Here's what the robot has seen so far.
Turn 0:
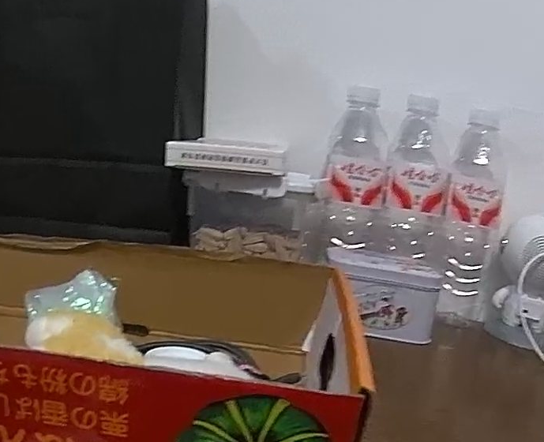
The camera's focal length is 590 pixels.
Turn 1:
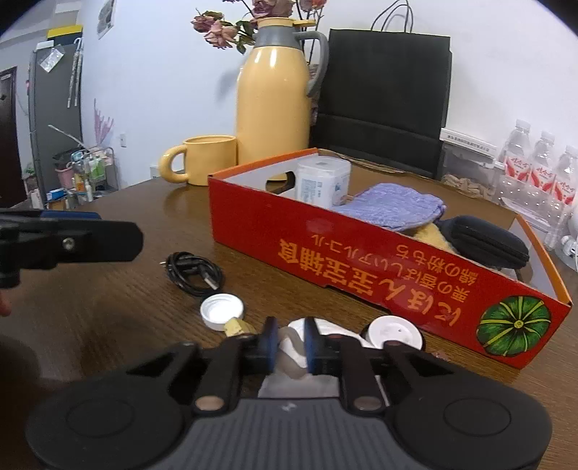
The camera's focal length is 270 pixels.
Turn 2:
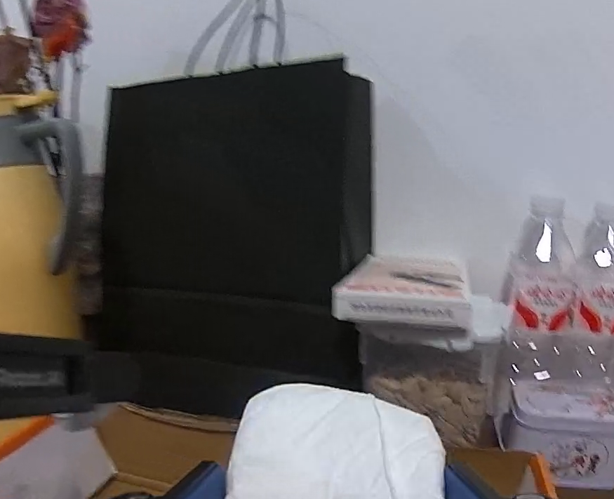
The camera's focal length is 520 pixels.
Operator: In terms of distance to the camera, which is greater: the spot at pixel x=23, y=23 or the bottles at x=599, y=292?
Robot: the spot at pixel x=23, y=23
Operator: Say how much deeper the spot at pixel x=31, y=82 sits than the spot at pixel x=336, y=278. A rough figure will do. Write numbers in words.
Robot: three inches
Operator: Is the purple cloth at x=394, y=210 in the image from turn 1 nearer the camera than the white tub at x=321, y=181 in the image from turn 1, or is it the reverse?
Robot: the purple cloth
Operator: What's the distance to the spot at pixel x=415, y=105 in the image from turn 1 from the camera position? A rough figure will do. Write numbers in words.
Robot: fifteen inches
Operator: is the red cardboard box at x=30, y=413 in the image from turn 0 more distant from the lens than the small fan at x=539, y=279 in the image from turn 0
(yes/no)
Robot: no
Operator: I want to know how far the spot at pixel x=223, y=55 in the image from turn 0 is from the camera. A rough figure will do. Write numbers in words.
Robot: twenty-five inches
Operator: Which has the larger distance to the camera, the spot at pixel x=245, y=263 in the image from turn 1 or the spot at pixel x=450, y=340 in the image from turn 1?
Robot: the spot at pixel x=245, y=263 in the image from turn 1
